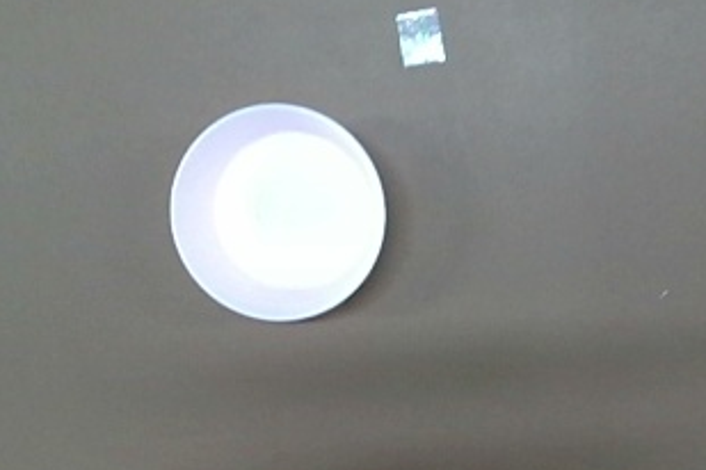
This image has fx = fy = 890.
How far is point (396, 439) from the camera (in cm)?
54.0
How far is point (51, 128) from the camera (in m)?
0.52
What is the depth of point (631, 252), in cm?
51.9
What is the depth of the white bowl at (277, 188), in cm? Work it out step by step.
Real span ≈ 12.3 cm
Edges: (200, 135), (355, 290)
Span in pixels = sqrt((355 - 200)^2 + (290 - 135)^2) = 219 px
Depth = focal length * real span / span in pixels = 890 * 12.3 / 219 = 50.0 cm
